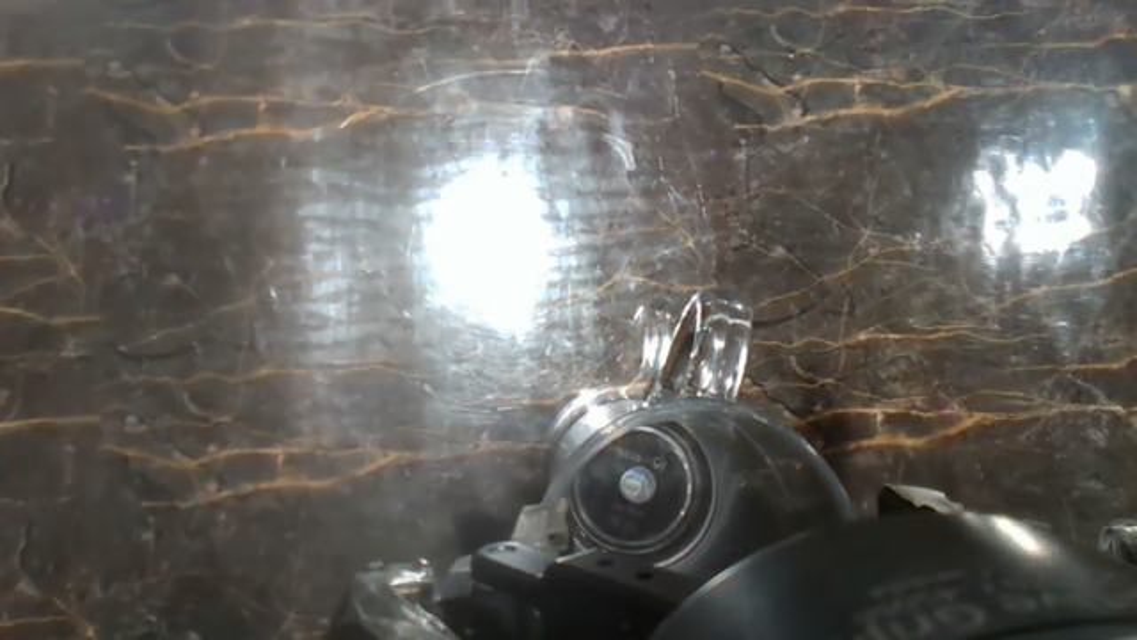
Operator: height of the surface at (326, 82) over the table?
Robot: 0.0 inches.
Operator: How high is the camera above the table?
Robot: 13.6 inches.
